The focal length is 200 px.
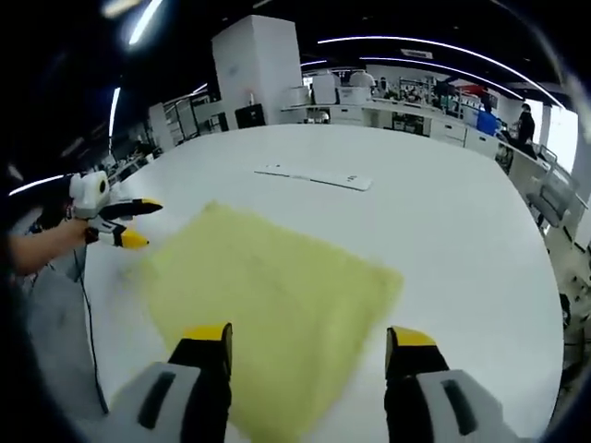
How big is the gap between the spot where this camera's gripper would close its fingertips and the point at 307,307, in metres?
0.06

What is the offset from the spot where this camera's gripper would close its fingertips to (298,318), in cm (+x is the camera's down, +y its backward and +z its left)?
(2.6, -5.2, 1.8)

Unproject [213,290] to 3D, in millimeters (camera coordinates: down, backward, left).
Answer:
(67, -215, 114)

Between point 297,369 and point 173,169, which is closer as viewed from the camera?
point 297,369

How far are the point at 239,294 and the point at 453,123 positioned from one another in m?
2.38

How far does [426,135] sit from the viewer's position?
131.43 inches

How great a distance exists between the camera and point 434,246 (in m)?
0.23

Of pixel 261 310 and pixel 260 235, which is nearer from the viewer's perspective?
pixel 261 310

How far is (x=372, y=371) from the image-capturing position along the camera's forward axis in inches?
5.27

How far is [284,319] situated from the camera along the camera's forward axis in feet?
0.59

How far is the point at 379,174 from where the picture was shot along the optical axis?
398mm

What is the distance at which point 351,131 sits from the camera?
2.409 ft

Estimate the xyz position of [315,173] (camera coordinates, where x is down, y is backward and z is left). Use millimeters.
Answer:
(-145, -431, -22)

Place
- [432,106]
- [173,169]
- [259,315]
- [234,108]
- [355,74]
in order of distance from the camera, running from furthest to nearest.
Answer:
[432,106] → [355,74] → [234,108] → [173,169] → [259,315]

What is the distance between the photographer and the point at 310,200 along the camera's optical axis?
13.56 inches

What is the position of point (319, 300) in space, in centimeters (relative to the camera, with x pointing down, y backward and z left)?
(6.6, -19.3, -1.5)

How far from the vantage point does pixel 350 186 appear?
1.204 ft

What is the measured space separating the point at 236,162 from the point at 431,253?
0.59 meters

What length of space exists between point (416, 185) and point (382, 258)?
228 millimetres

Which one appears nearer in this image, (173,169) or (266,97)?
(173,169)

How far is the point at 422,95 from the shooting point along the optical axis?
3.63 metres

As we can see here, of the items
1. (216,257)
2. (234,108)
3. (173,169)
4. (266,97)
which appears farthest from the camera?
(234,108)

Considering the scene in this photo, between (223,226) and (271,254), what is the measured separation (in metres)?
0.12

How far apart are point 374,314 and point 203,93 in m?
6.92

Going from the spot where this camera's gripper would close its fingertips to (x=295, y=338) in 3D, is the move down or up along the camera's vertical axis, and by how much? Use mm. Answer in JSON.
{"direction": "down", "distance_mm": 40}

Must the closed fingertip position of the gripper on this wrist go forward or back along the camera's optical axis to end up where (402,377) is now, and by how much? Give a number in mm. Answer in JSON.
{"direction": "back", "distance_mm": 70}

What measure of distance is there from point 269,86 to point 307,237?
282.3 centimetres
